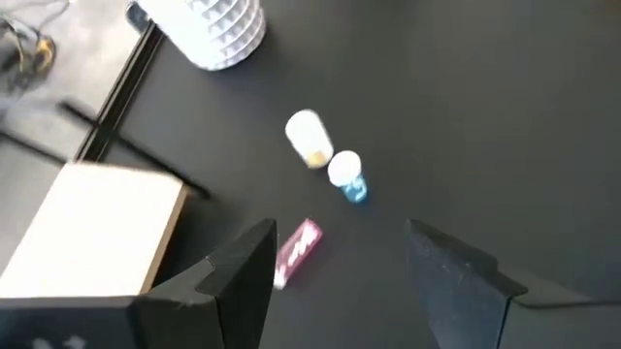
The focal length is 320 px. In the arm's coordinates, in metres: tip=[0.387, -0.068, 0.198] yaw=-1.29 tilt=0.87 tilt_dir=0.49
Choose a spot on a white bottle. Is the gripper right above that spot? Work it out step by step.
White bottle: at (305, 130)
Spot straight below the gripper: (378, 300)
Offset right in the picture ~ -0.049 m
Offset up in the picture ~ 0.141 m
Picture right, in the arm's axes = (cos(yaw), sin(yaw)) = (cos(-1.29), sin(-1.29)) = (0.277, -0.961)
Picture up, in the arm's axes = (-sin(yaw), cos(yaw)) = (0.961, 0.277)
Move = offset right * picture right + offset up * picture up = -0.049 * (0.277, -0.961) + 0.141 * (0.961, 0.277) = (0.122, 0.086) m
Goal = tip + move = (0.387, -0.068) + (0.122, 0.086) = (0.509, 0.018) m
Distance to move = sqrt(0.122**2 + 0.086**2) = 0.149 m
Lined up (within 0.02 m)? 0.149 >= 0.02, so no
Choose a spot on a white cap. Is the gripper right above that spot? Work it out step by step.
White cap: at (345, 166)
Spot straight below the gripper: (378, 300)
Offset right in the picture ~ -0.013 m
Offset up in the picture ~ 0.099 m
Picture right, in the arm's axes = (cos(yaw), sin(yaw)) = (cos(-1.29), sin(-1.29)) = (0.277, -0.961)
Picture up, in the arm's axes = (-sin(yaw), cos(yaw)) = (0.961, 0.277)
Move = offset right * picture right + offset up * picture up = -0.013 * (0.277, -0.961) + 0.099 * (0.961, 0.277) = (0.092, 0.040) m
Goal = tip + move = (0.387, -0.068) + (0.092, 0.040) = (0.479, -0.028) m
Distance to move = sqrt(0.092**2 + 0.040**2) = 0.100 m
Lined up (within 0.02 m)? 0.100 >= 0.02, so no
